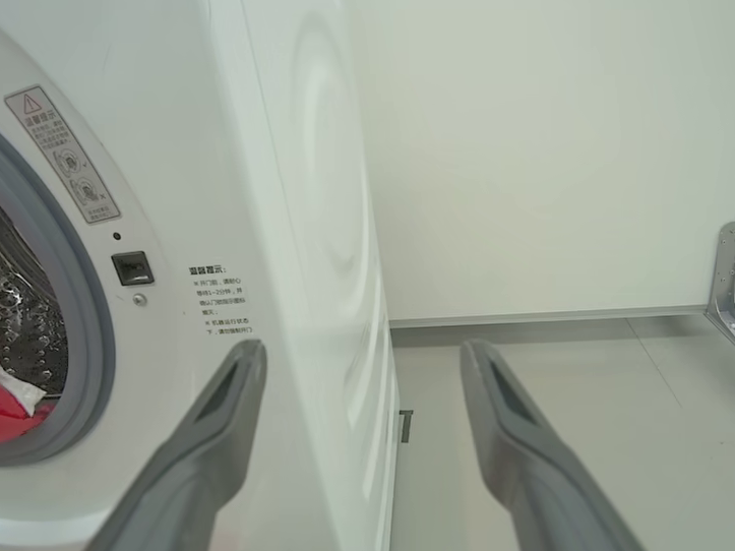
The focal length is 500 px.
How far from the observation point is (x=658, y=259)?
81.1 cm

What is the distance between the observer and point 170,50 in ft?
0.708

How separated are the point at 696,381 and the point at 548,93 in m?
0.481

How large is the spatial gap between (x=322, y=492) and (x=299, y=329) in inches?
4.56

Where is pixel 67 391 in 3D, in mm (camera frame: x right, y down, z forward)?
(-199, 77, 318)

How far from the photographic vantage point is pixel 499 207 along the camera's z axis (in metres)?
0.801

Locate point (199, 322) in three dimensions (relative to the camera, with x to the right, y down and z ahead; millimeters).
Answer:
(-91, 26, 267)

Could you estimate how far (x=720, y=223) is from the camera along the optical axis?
78.0 centimetres

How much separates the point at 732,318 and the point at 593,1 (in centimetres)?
53.3

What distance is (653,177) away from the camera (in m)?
0.760

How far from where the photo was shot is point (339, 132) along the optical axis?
44.6 cm

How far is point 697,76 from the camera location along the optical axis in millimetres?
699

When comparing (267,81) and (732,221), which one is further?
(732,221)

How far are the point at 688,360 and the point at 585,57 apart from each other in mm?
493

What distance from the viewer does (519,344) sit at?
36.12 inches

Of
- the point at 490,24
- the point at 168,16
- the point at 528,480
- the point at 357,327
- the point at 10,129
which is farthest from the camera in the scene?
the point at 490,24

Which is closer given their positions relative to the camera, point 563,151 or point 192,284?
point 192,284

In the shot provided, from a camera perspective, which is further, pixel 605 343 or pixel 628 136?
pixel 605 343

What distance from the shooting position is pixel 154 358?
30.1cm

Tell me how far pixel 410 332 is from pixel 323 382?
673 mm

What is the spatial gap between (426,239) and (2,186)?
648mm

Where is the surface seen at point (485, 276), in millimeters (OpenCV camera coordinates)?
(198, 2, 852)

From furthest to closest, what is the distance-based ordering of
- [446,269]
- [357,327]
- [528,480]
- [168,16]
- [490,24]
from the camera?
1. [446,269]
2. [490,24]
3. [357,327]
4. [168,16]
5. [528,480]
